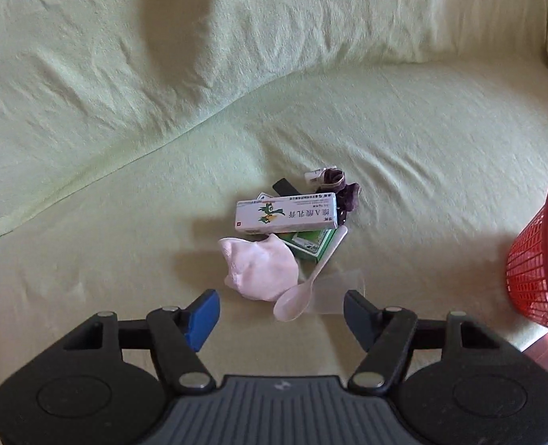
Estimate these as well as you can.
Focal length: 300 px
Q: From where the camera sits, does pixel column 357, row 44 lie nearer than pixel column 65, row 21? Return a boolean.
A: false
Q: Is pixel column 358, row 225 in excess of 0.2 m from the lens? Return a boolean.
A: true
Q: Could you check which is nearer to the camera, pixel column 460, row 360 or pixel column 353, row 216?
A: pixel column 460, row 360
